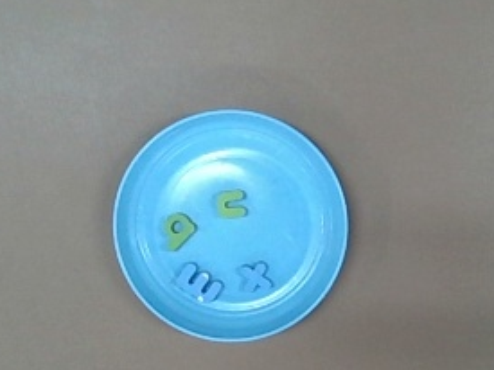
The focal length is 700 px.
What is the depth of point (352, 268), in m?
0.628
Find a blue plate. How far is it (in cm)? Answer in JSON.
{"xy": [229, 214], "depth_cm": 61.1}
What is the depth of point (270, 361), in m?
0.637
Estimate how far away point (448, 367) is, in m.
0.645
